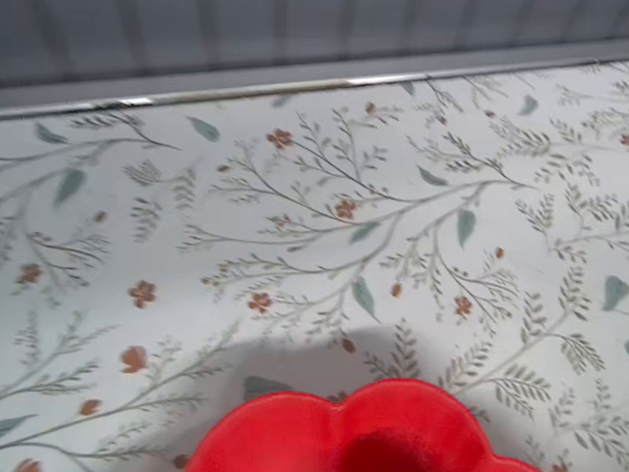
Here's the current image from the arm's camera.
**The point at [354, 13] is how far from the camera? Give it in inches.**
17.9

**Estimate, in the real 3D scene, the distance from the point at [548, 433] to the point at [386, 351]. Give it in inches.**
4.5

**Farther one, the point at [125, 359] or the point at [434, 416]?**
point at [125, 359]

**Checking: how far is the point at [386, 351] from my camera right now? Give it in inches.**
14.1

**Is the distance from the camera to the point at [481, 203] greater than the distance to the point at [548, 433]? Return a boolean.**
true

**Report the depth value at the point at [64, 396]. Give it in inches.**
13.4

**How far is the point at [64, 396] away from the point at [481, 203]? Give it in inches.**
11.9

